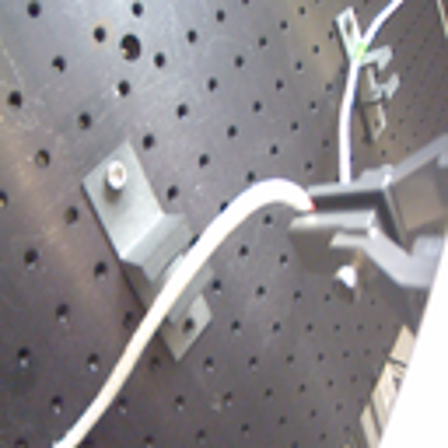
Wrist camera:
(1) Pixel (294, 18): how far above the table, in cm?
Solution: 0.0 cm.
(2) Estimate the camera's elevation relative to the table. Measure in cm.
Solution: 17.4 cm.
